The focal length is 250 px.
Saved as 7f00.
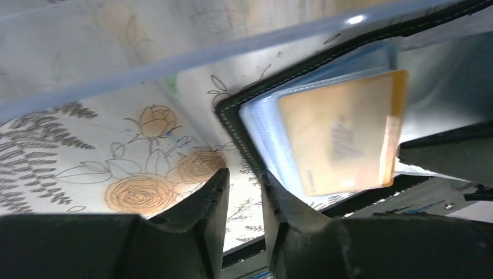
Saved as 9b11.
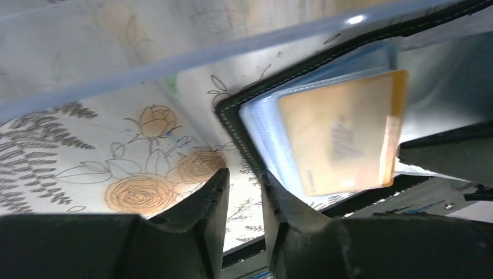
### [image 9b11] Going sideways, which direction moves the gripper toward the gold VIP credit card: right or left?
right

